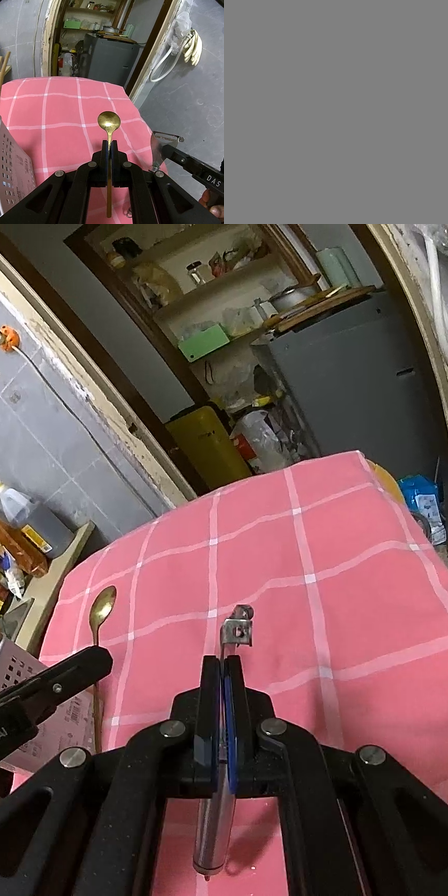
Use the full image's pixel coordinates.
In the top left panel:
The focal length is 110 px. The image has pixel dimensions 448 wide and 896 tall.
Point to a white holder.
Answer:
(13, 165)

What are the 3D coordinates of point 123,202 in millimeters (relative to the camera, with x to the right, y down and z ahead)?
(25, 181, 153)

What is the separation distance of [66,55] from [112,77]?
76.0 cm

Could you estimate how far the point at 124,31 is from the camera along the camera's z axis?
105.1 cm

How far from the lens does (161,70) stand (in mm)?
717

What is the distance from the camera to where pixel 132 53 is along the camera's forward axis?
3.135ft

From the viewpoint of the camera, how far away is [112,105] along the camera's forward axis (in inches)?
13.41

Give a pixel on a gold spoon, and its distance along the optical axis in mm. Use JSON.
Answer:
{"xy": [109, 120], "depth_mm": 125}

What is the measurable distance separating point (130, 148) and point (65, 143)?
153mm

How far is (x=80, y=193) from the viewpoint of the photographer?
0.045 meters

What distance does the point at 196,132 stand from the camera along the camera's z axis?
0.494m

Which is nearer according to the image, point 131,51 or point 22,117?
point 22,117

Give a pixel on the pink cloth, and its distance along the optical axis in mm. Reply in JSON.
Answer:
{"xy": [59, 110], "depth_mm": 249}

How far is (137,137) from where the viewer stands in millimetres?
283

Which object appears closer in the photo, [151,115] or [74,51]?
[151,115]

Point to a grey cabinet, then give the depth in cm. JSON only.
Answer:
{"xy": [111, 60], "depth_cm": 94.1}

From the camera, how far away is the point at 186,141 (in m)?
0.555

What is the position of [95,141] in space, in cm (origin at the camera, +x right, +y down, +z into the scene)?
(-3.8, 6.9, 23.7)

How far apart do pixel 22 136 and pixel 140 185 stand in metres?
0.245

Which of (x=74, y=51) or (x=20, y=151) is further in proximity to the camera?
(x=74, y=51)

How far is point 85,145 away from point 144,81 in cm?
72.0
